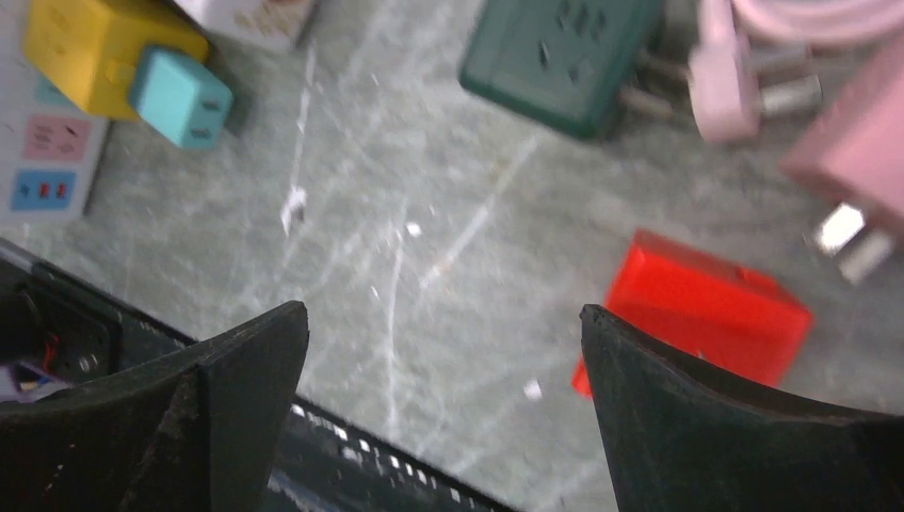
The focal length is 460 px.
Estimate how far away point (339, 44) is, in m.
0.251
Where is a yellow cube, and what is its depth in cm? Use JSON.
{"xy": [85, 40], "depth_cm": 23.7}
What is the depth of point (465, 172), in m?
0.236
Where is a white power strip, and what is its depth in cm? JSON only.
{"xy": [261, 21], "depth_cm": 22.9}
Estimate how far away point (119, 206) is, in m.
0.342
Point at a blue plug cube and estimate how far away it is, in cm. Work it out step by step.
Pixel: (180, 98)
Edge pixels: (161, 132), (197, 61)
Apparent size = √((197 − 161)² + (132 − 61)²) = 80 px
Real size ≈ 4.5 cm
Depth = focal length × real size / apparent size = 460 × 4.5 / 80 = 25.9 cm
